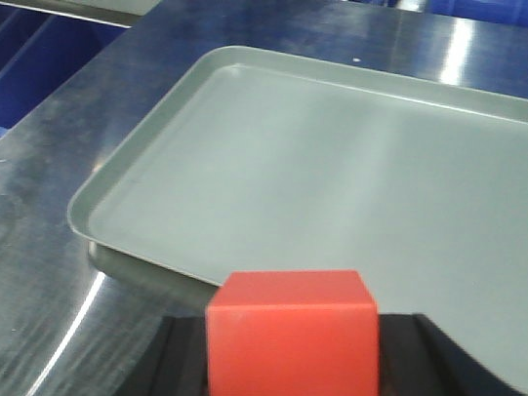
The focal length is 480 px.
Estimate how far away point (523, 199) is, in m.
0.331
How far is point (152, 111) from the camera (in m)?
0.394
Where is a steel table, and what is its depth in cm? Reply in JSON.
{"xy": [39, 224], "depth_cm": 34.3}
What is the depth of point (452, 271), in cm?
29.8
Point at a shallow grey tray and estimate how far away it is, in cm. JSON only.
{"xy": [390, 176], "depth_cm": 35.2}
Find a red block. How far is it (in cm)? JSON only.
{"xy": [293, 371], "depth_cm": 9.2}
